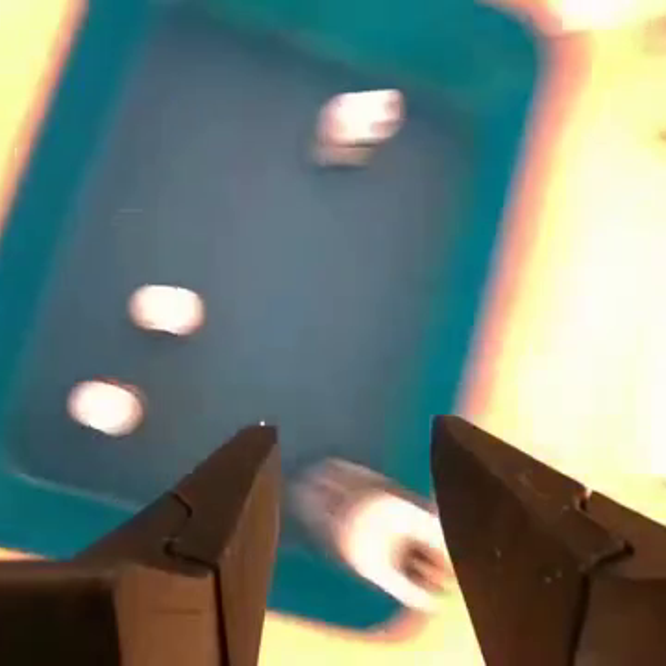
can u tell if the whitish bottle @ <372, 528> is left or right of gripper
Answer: right
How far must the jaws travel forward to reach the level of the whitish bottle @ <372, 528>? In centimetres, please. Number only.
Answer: 6.0
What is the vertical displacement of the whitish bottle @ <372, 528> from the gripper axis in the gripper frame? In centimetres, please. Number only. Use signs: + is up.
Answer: -6.7
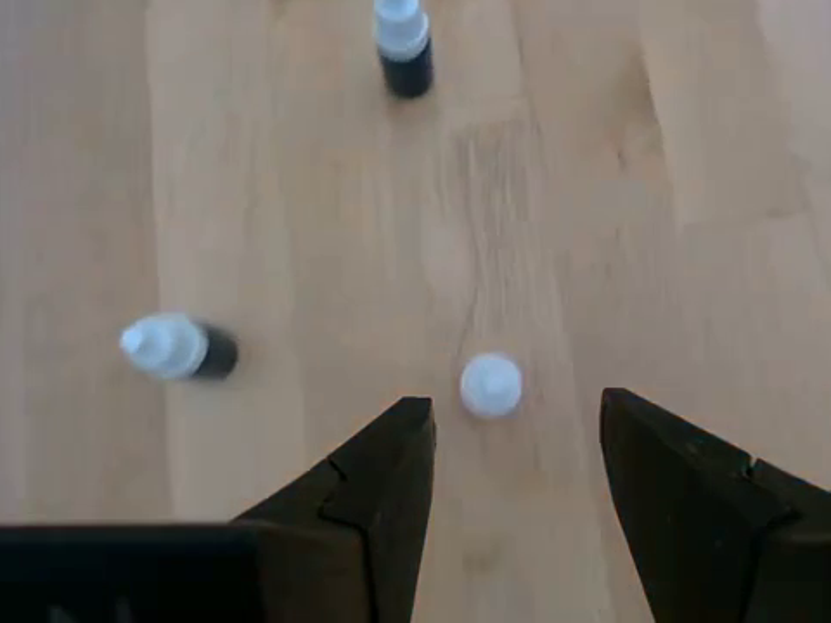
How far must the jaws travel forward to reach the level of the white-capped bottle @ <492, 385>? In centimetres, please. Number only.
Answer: 4.7
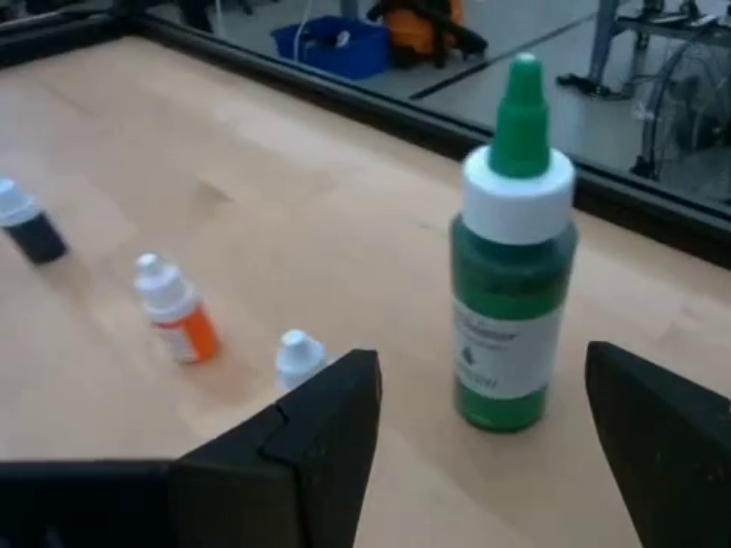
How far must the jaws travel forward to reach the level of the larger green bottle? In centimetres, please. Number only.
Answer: 2.5
